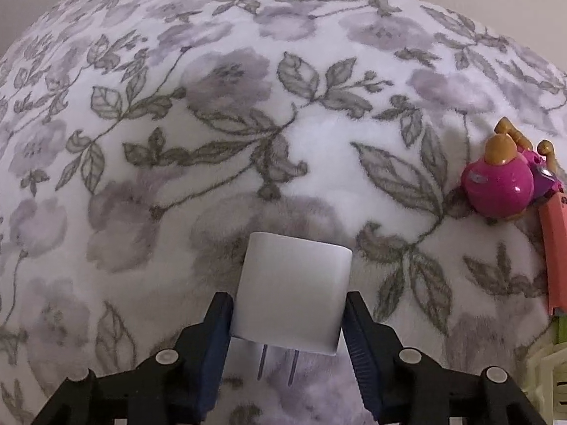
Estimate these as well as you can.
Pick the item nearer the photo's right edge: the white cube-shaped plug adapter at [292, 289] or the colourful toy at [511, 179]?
The colourful toy.
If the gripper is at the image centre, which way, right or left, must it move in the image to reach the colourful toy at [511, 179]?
Right.
